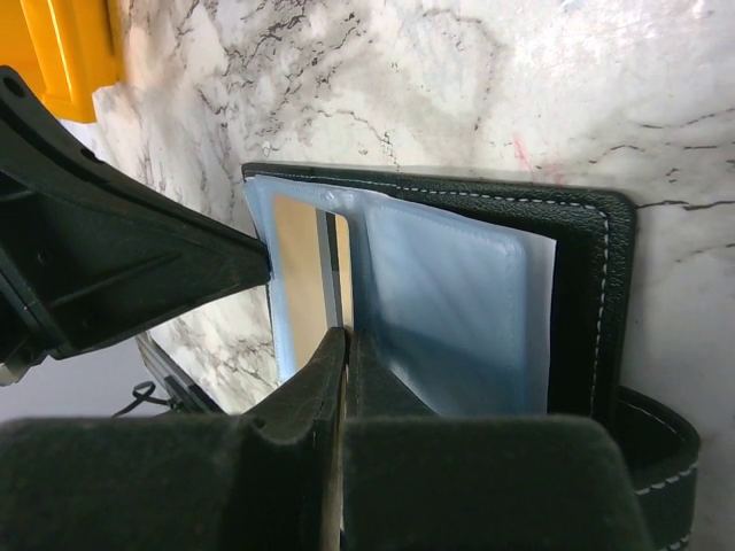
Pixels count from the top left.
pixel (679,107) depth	6.9 centimetres
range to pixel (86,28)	26.4 centimetres
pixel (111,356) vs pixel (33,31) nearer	pixel (33,31)
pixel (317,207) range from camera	14.2 centimetres
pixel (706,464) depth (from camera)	8.4 centimetres
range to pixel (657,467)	7.6 centimetres
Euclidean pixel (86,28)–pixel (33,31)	2.6 centimetres
